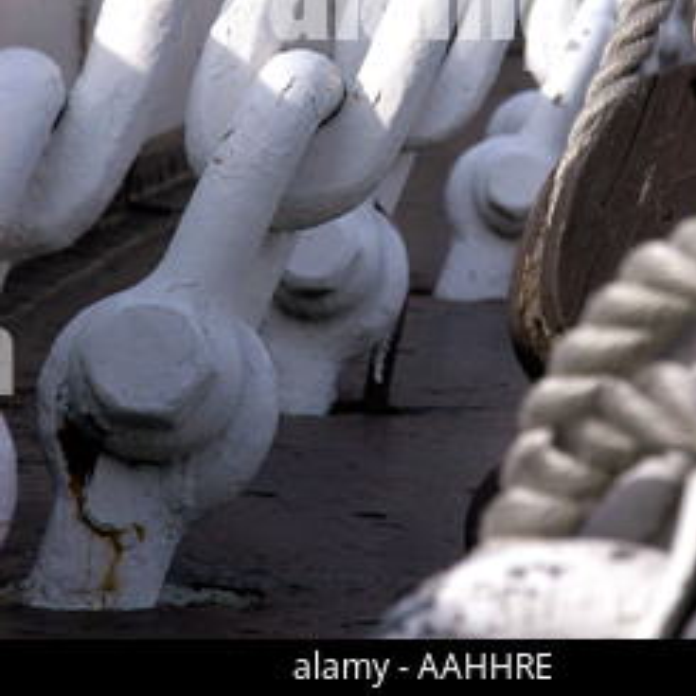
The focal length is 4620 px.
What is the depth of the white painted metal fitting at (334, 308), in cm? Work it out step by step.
Edge pixels: (376, 205), (285, 415)
Physical span ~ 33.1 cm
Span in pixels = sqrt((376 - 285)**2 + (415 - 205)**2) = 229 px
Depth = focal length * physical span / span in pixels = 4620 * 33.1 / 229 = 667.8 cm
